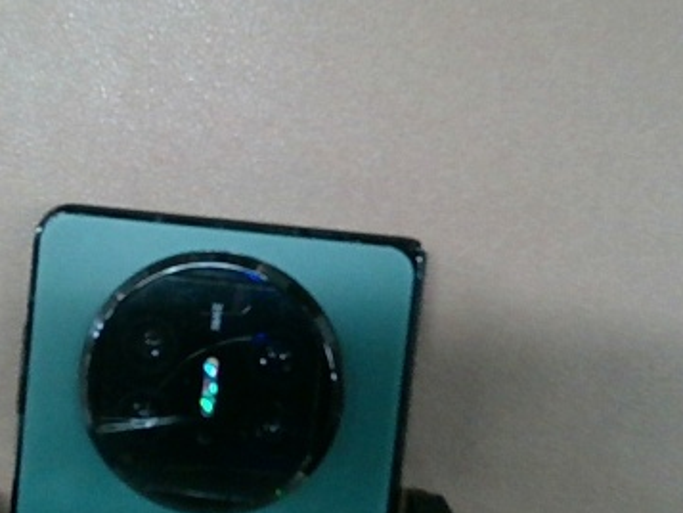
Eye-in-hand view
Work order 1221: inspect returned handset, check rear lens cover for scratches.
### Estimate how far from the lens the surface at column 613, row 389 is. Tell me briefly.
Somewhere near 15.1 centimeters.

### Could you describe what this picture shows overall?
A teal phone with a black edge lies on a plain beige-grey surface, with its back and big dark camera module facing up. Only part of the phone is in view, and the picture is a bit grainy. Small dark shapes show at the bottom edge, probably parts of the gripper.

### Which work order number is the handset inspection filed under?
The handset inspection is filed under work order 1221.

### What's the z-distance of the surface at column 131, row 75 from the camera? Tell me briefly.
Roughly 14.1 centimeters from the viewpoint.

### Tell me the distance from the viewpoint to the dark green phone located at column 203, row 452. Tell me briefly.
Roughly 13.0 centimeters from the viewpoint.

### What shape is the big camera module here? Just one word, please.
Circular

